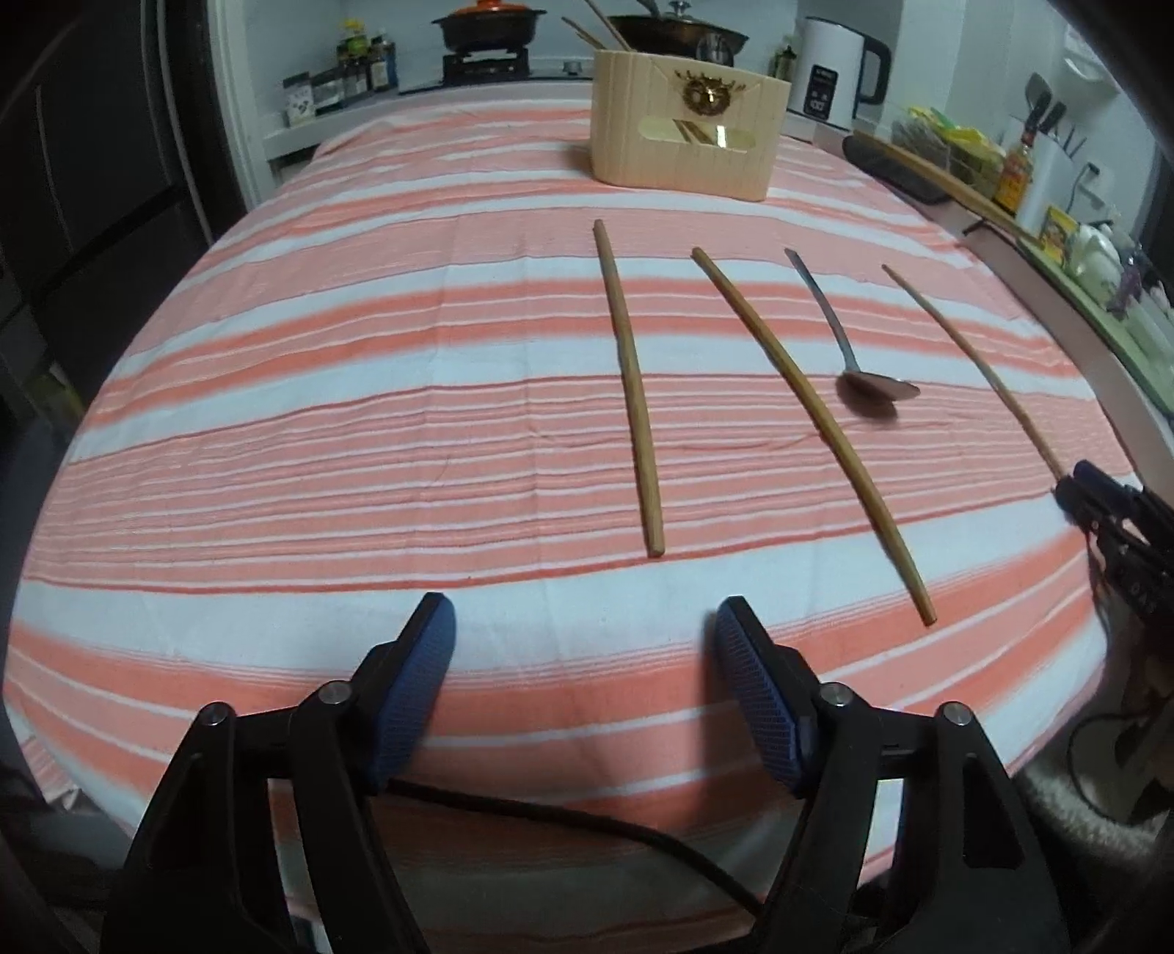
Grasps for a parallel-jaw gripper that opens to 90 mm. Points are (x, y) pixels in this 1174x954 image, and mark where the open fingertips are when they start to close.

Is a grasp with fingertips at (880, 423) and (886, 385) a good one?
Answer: Yes

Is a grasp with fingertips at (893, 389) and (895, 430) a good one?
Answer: Yes

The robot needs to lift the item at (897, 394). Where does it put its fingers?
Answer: [[850, 360], [905, 434]]

